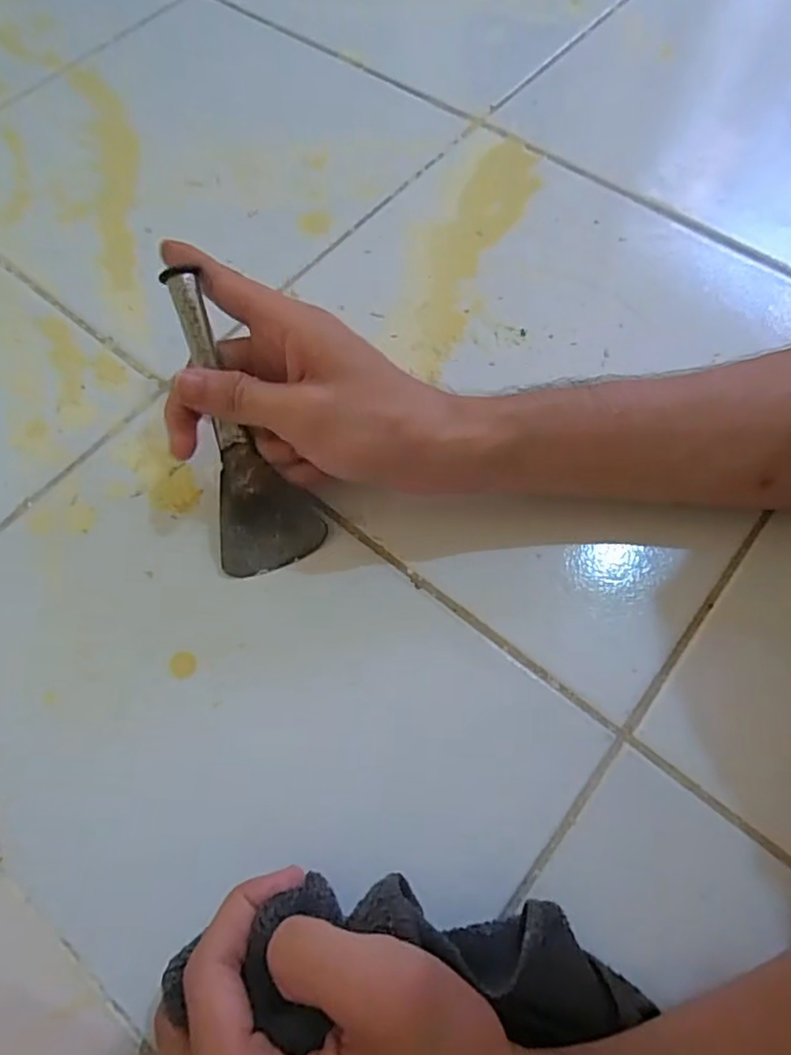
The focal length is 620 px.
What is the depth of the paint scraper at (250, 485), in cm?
28.9
